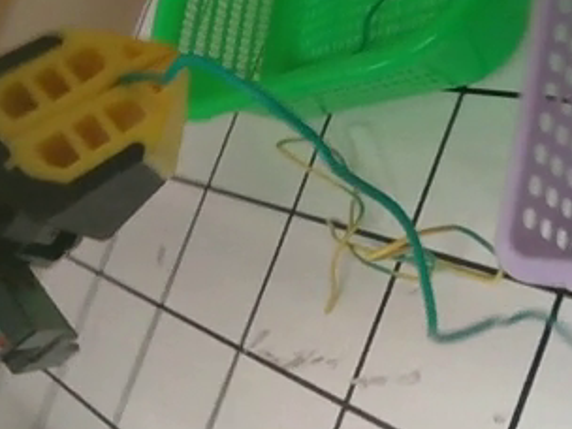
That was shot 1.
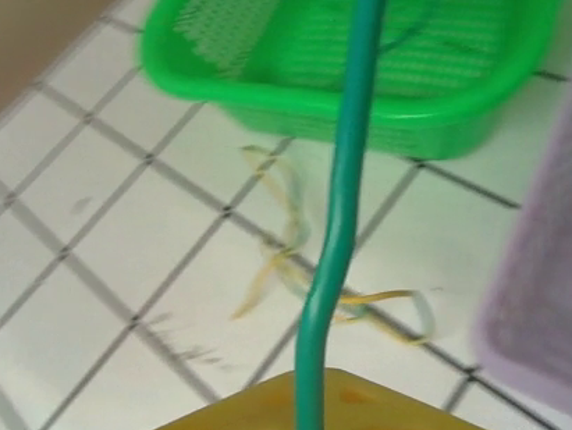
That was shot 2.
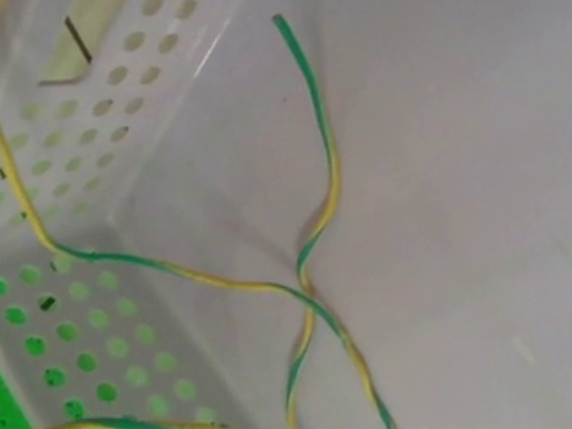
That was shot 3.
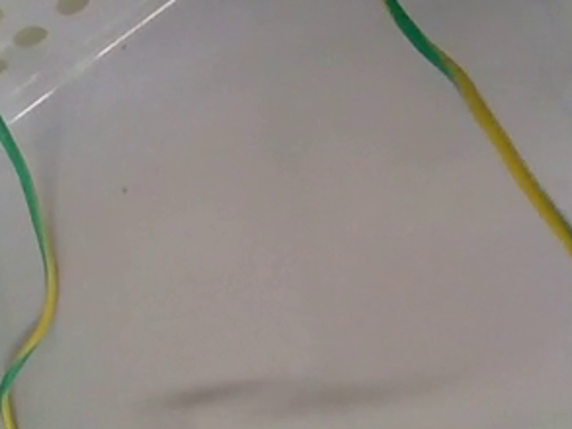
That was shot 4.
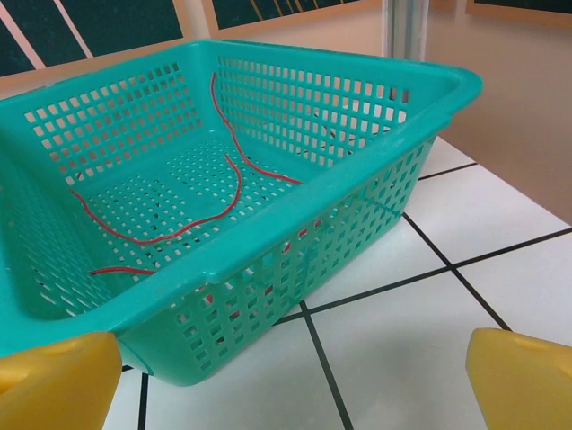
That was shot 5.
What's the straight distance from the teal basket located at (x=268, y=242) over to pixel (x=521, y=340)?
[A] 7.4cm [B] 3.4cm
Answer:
A
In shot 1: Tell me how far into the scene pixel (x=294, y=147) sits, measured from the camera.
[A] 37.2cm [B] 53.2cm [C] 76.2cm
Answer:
B
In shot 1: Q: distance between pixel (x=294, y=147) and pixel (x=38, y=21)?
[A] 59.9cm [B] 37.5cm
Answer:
B
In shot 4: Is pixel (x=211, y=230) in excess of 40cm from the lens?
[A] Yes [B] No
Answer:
B
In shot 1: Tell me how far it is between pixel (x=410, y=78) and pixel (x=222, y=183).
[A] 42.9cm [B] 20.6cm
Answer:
B
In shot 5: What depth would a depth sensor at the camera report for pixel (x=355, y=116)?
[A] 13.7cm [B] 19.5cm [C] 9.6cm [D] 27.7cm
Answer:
D
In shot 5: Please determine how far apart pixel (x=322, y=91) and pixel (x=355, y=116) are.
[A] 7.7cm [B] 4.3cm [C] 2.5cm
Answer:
B
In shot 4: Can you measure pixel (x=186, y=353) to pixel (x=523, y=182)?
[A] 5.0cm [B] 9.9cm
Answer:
B
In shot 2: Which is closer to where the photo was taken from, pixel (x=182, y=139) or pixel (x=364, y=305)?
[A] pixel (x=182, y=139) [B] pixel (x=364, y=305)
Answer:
B
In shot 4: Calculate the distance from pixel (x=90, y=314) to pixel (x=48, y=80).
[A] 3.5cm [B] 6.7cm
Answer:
B
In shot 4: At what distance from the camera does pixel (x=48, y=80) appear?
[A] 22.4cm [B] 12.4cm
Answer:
A
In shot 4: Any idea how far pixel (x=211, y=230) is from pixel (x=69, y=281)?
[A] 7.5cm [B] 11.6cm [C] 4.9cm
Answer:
C
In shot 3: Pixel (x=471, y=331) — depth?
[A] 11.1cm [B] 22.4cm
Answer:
B
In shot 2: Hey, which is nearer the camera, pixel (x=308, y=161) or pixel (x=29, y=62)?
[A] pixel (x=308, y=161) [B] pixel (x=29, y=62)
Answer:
A
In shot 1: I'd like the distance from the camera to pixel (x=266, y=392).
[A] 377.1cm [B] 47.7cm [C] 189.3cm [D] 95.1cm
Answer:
B
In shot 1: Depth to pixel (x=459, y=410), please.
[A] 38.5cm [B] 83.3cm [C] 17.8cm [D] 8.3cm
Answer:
A
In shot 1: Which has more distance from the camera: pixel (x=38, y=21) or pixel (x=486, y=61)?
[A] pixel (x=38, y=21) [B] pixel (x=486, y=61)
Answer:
A
